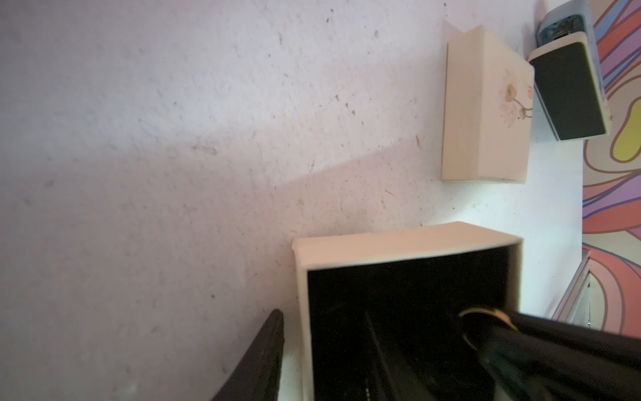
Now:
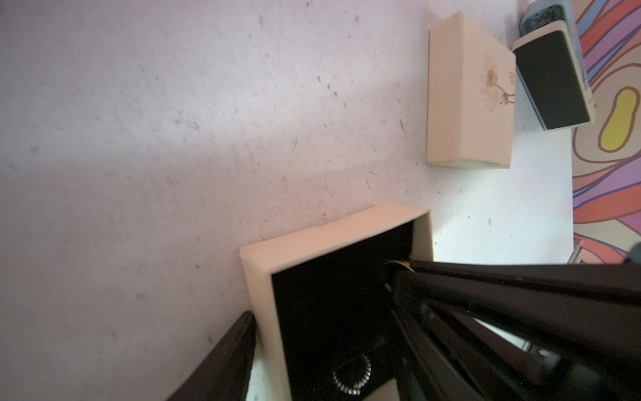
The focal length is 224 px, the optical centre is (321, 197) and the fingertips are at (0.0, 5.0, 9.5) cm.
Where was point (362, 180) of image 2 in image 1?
[378, 199]
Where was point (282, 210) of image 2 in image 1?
[297, 233]
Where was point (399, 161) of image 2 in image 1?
[414, 178]
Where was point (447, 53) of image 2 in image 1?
[467, 68]
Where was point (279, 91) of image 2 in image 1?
[297, 112]
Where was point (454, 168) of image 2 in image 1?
[468, 183]
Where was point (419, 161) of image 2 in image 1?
[434, 177]
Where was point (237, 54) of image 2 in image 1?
[256, 75]
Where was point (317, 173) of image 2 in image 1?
[334, 195]
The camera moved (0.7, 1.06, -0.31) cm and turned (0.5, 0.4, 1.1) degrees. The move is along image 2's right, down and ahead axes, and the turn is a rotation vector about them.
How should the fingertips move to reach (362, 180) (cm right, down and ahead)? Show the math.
Same point in image 1: (378, 199)
Lens distortion: small
Corrected for the turn = (378, 199) rotated by (-0.5, -0.4, -1.1) degrees = (376, 200)
Shift in y = 200 − 180 = 20 px
Pixels from centre = 200 − 197 = 3 px
Depth = (focal length × move down − pixels from centre × move ahead) ÷ shift = (224 × 1.06 − 3 × (-0.31)) ÷ 20 = (237.44 − (-0.93)) ÷ 20 = 238.37 ÷ 20 = 11.9 cm
Right of the camera = (x − centre x) × depth ÷ focal length = (362 − 321) × 11.9 ÷ 224 = 2.2 cm
Down from the camera = (y − centre y) × depth ÷ focal length = (180 − 197) × 11.9 ÷ 224 = -0.9 cm
From the fingertips = (right, down, depth) − fingertips = (2.2, -0.9, 11.9) − (0.0, 5.0, 9.5) = (2.2, -5.9, 2.4) cm
Between the fingers? no
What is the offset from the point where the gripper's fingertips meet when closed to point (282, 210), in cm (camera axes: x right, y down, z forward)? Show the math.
Same point in image 1: (297, 233)
Lens distortion: small
Corrected for the turn = (297, 233) rotated by (-0.5, -0.4, -1.1) degrees = (296, 236)
Shift in y = 236 − 210 = 26 px
Pixels from centre = 236 − 197 = 39 px
Depth = (focal length × move down − pixels from centre × move ahead) ÷ shift = (224 × 1.06 − 39 × (-0.31)) ÷ 26 = (237.44 − (-12.09)) ÷ 26 = 249.53 ÷ 26 = 9.6 cm
Right of the camera = (x − centre x) × depth ÷ focal length = (282 − 321) × 9.6 ÷ 224 = -1.7 cm
Down from the camera = (y − centre y) × depth ÷ focal length = (210 − 197) × 9.6 ÷ 224 = 0.6 cm
From the fingertips = (right, down, depth) − fingertips = (-1.7, 0.6, 9.6) − (0.0, 5.0, 9.5) = (-1.7, -4.4, 0.1) cm
Between the fingers? no
